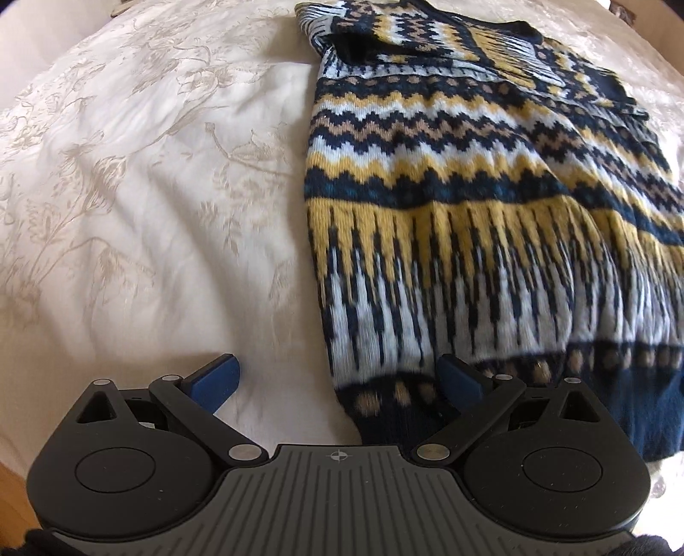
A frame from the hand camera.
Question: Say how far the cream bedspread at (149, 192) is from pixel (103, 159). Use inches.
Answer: 3.2

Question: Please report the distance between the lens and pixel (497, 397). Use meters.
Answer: 0.079

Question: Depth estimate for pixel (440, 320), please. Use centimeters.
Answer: 13.8

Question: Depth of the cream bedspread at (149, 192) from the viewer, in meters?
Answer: 0.178

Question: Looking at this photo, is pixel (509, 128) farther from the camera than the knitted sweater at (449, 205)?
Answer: Yes

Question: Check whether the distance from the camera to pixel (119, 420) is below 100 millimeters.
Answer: Yes

